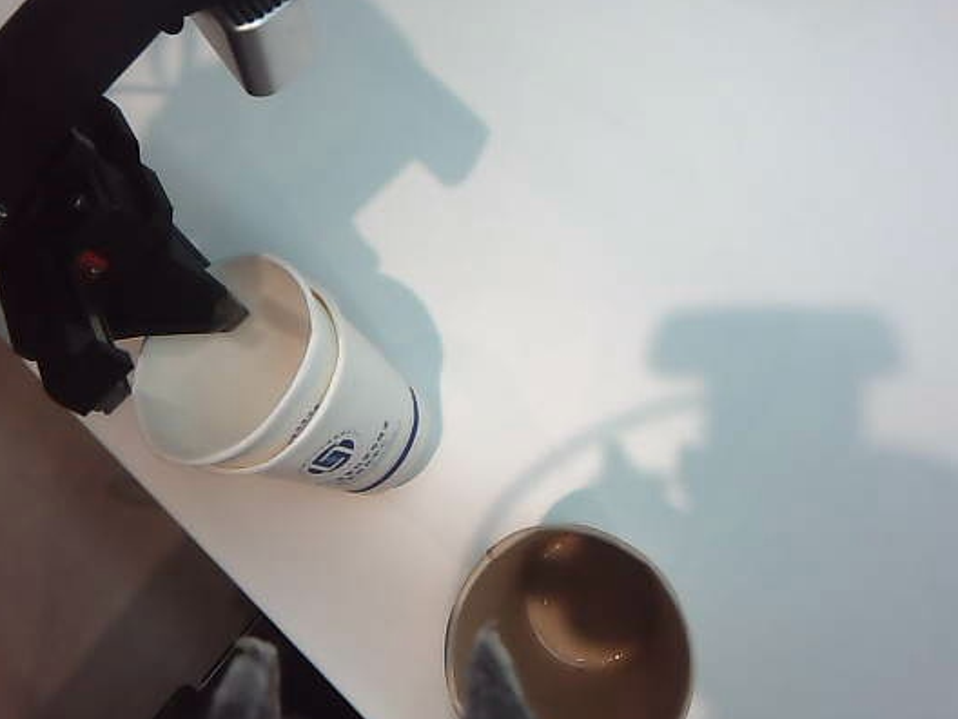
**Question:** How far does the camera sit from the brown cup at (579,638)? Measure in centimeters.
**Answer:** ~32.8 centimeters

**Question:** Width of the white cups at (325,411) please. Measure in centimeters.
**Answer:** ~6.3 centimeters

